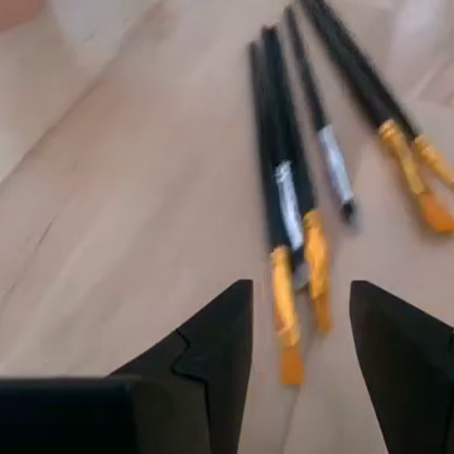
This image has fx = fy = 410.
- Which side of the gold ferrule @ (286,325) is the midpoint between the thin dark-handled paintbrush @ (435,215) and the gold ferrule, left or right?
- Right.
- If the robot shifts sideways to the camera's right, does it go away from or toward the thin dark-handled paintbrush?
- Toward.
